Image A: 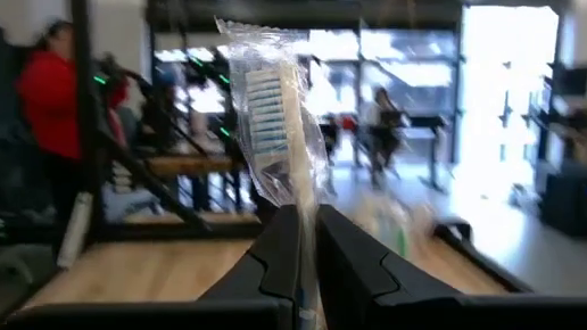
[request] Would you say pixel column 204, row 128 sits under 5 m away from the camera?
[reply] yes
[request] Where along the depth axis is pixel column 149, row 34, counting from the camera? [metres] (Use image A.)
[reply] 3.49 m
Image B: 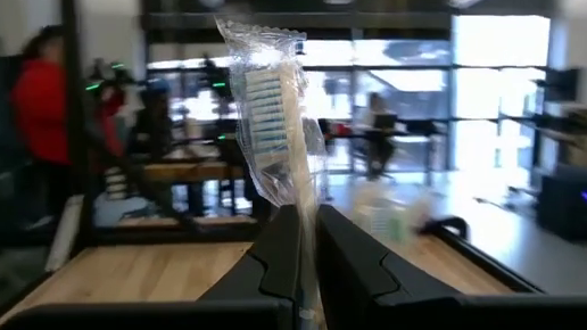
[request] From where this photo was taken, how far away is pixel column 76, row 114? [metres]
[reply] 0.69 m
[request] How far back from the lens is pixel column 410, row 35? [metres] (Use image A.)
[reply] 4.35 m
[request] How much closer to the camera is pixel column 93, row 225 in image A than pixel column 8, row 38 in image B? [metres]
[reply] 2.29 m
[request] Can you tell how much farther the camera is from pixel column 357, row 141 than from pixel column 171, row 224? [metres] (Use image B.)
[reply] 3.37 m
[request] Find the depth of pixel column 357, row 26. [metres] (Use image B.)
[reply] 4.34 m
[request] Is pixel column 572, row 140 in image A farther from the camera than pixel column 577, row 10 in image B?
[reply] no
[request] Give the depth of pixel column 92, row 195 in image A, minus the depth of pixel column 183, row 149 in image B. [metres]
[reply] -1.37 m
